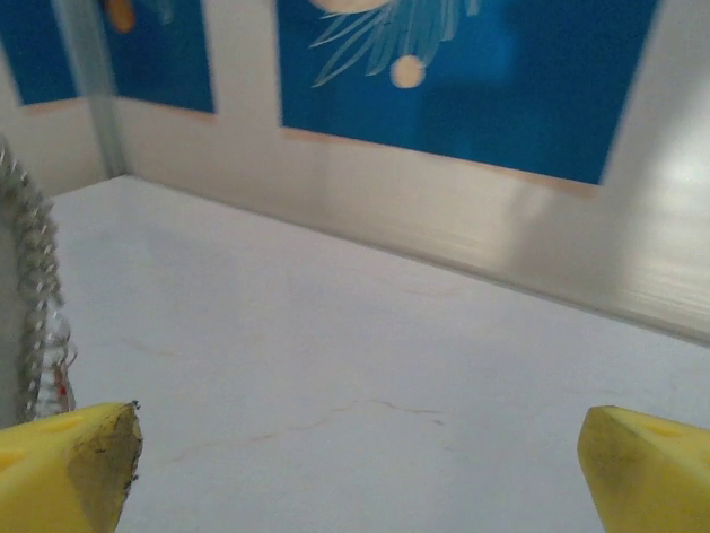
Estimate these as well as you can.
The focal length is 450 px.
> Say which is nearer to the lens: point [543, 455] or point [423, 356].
point [543, 455]
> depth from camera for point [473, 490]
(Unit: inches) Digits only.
11.7
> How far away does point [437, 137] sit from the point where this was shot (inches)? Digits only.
20.5
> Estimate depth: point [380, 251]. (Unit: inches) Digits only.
22.9
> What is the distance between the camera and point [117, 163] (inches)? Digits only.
33.2
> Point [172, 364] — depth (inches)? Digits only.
15.4
